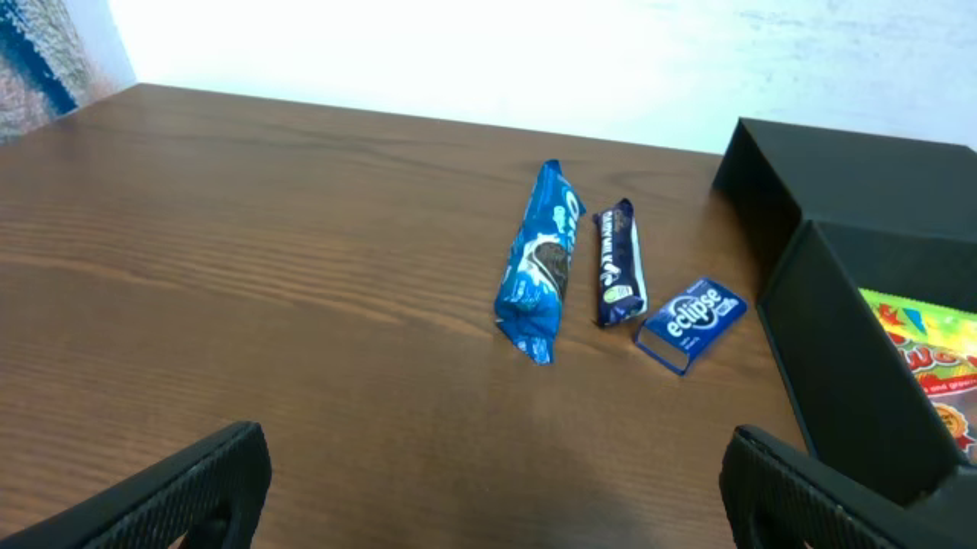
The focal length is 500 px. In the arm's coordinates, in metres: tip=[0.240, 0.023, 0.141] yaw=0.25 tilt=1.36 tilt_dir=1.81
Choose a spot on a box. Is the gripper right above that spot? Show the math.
Box: at (855, 351)
Where the gripper would land: below the picture
Offset right in the picture ≈ 0.195 m
Offset up in the picture ≈ 0.122 m
Picture right, in the arm's axes = (cos(yaw), sin(yaw)) = (cos(0.25), sin(0.25)) = (0.969, 0.247)
Picture up, in the arm's axes = (-sin(yaw), cos(yaw)) = (-0.247, 0.969)
Move = offset right * picture right + offset up * picture up = 0.195 * (0.969, 0.247) + 0.122 * (-0.247, 0.969) = (0.159, 0.166) m
Target = tip + move = (0.240, 0.023) + (0.159, 0.166) = (0.399, 0.189) m
Distance to move = sqrt(0.159^2 + 0.166^2) = 0.230 m
Lined up (within 0.02 m)? 0.230 >= 0.02, so no
